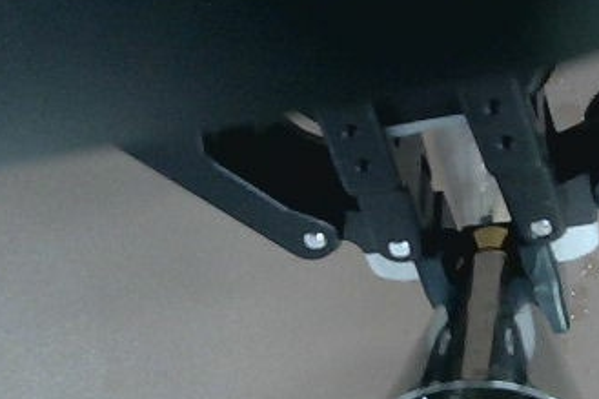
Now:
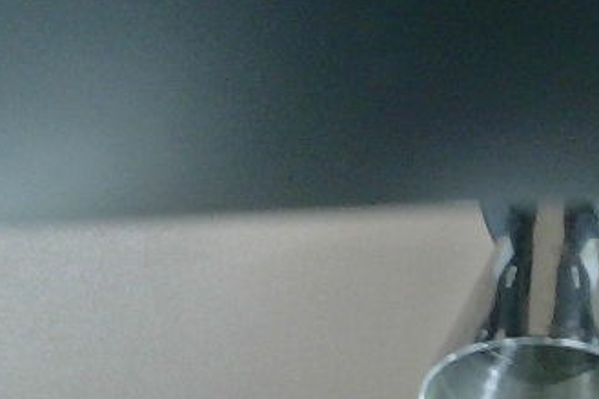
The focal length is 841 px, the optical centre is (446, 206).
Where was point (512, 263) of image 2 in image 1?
[447, 328]
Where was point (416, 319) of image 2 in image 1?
out of view
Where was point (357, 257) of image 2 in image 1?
[320, 368]
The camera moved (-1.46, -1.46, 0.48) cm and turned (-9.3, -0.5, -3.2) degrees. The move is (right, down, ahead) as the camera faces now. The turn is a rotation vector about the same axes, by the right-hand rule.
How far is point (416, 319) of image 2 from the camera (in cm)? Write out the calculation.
Same point in image 1: out of view, so can't triangulate
Depth by eye ≈ 36.2 cm
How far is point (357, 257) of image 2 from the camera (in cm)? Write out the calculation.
Same point in image 1: (320, 368)
Lens distortion: small
Without the rotation = (320, 368) rotated by (9.3, 0.5, 3.2) degrees = (325, 223)
Shift in y = 223 - 257 = -34 px
Pixels from centre = 223 - 206 = 17 px
Depth = (focal length * move down - pixels from centre * move ahead) / shift = (841 * (-1.46) - 17 * 0.48) / (-34) = (-1227.86 - 8.16) / (-34) = -1236.02 / (-34) = 36.4 cm
